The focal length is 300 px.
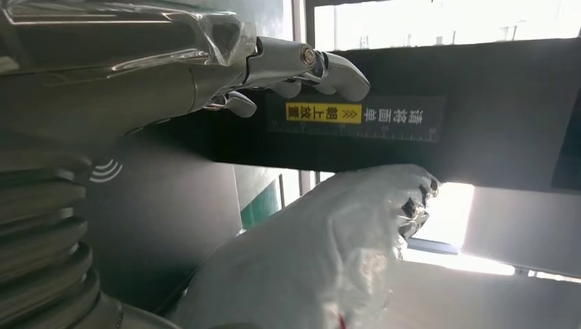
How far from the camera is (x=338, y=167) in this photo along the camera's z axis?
0.359m
